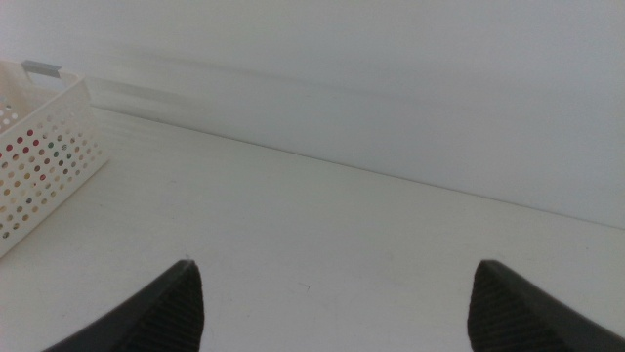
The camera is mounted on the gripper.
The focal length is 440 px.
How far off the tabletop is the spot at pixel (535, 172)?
0.068 meters
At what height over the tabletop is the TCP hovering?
0.353 meters
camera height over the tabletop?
0.457 meters
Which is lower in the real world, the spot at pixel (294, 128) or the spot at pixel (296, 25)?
the spot at pixel (294, 128)
